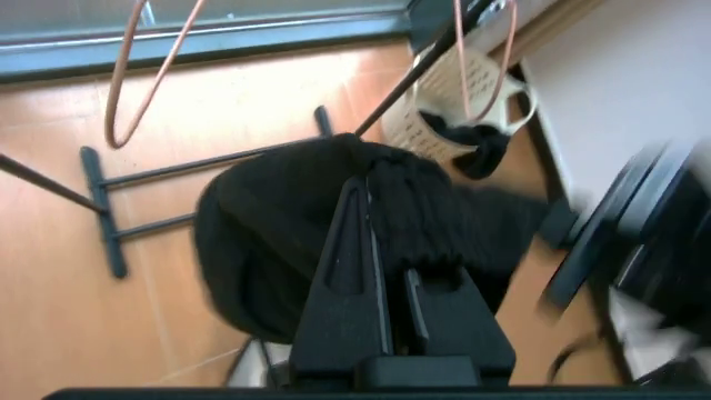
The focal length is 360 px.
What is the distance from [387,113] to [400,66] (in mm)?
295

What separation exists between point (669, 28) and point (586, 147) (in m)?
0.47

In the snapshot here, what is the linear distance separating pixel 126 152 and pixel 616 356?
6.835 feet

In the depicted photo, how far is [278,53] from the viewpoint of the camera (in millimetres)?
1327

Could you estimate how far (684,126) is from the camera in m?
1.15

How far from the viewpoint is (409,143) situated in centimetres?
125.2

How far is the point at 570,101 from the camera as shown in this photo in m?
1.46

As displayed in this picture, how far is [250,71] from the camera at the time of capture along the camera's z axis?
4.205ft

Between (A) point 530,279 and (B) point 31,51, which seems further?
(A) point 530,279

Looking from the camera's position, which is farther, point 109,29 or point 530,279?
point 530,279

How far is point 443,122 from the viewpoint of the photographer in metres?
1.46

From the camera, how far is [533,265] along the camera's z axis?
152.6 centimetres

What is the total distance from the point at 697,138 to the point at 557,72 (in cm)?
53.0

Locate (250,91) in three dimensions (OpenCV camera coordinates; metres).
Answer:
(-0.354, -0.384, 1.267)

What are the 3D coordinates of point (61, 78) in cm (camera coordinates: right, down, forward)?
(-87.8, -37.3, 108.8)

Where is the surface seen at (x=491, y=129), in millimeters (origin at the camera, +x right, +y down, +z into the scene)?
(468, -239, 1203)

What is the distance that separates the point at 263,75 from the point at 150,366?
99.5cm

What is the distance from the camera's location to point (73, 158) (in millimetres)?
1065

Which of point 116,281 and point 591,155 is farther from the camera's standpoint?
point 591,155

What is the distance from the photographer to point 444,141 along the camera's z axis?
1.13m

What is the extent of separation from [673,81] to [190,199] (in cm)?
158.3
